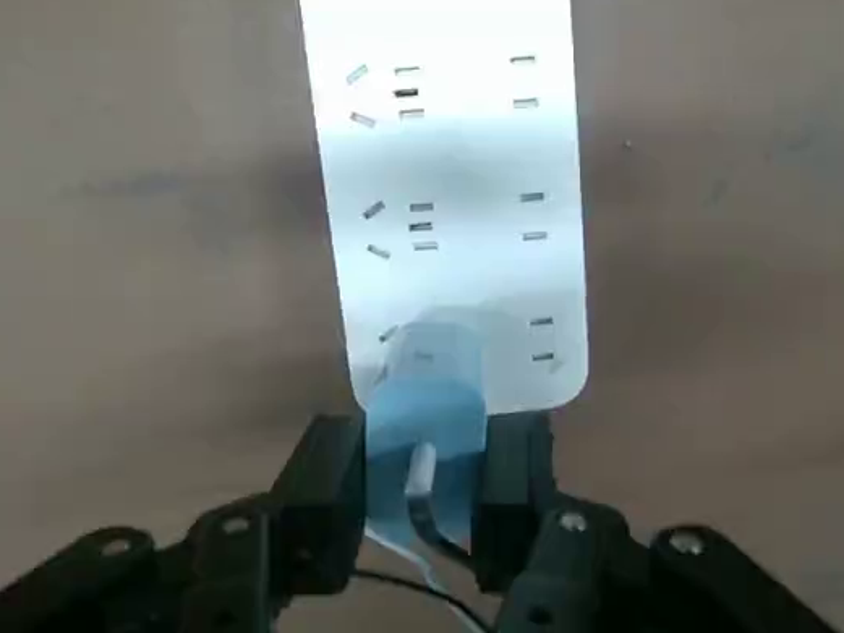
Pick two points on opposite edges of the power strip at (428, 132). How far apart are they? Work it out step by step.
Real span ≈ 7.9 cm
Opposite edges: (318, 139), (577, 123)
Apparent span = √((577 − 318)² + (139 − 123)²) = 259 px
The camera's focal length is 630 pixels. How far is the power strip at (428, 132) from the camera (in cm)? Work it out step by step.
Depth = focal length × real span / apparent span = 630 × 7.9 / 259 = 19.2 cm
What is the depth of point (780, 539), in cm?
25.7
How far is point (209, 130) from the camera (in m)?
0.211
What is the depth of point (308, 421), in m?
0.236
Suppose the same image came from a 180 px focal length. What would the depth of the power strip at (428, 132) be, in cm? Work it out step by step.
Depth = focal length × real span / apparent span = 180 × 7.9 / 259 = 5.5 cm
